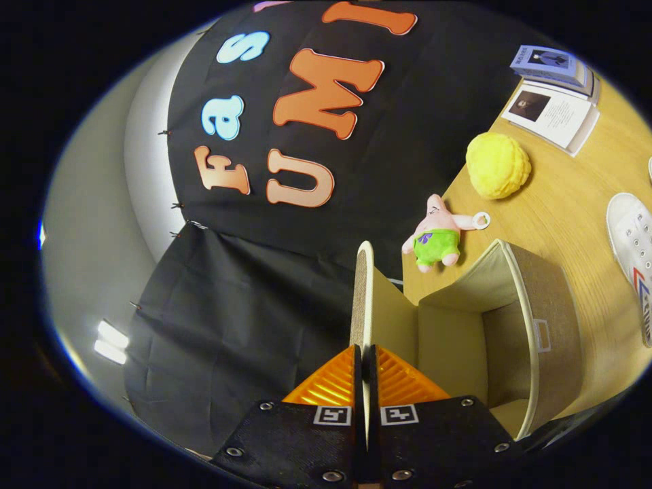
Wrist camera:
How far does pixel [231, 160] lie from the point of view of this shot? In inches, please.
34.2 inches

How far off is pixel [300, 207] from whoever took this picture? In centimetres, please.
98.5 centimetres

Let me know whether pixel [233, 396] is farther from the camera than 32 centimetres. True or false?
true

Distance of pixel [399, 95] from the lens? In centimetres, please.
50.7 centimetres

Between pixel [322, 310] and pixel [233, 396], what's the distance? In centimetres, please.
60.3 centimetres

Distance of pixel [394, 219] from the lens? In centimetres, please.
90.1 centimetres

